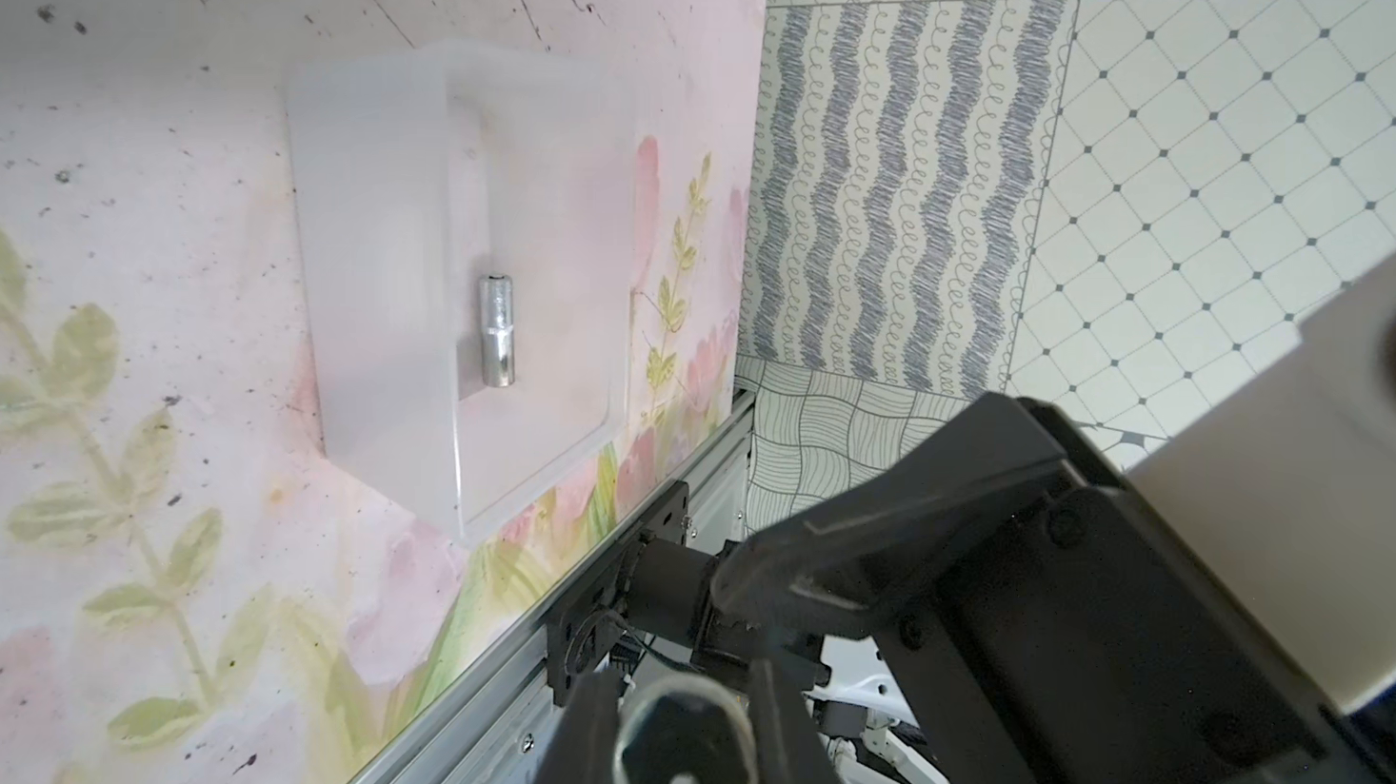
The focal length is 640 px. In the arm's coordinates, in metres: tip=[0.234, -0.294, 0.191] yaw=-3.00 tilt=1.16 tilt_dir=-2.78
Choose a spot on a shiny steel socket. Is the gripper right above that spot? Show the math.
Shiny steel socket: at (497, 285)
Where the gripper would land: (50, 479)
Error right in the image ≈ 0.158 m
Error up in the image ≈ 0.022 m
Image right, in the arm's axes = (cos(yaw), sin(yaw)) = (cos(-3.00), sin(-3.00)) = (-0.990, -0.141)
Image up, in the arm's axes = (-sin(yaw), cos(yaw)) = (0.141, -0.990)
Move = error right * image right + error up * image up = 0.158 * (-0.990, -0.141) + 0.022 * (0.141, -0.990) = (-0.153, -0.044) m
Goal = tip + move = (0.234, -0.294) + (-0.153, -0.044) = (0.081, -0.338) m
Distance to move = sqrt((-0.153)^2 + (-0.044)^2) = 0.159 m
Lined up (within 0.02 m)? 0.159 >= 0.02, so no
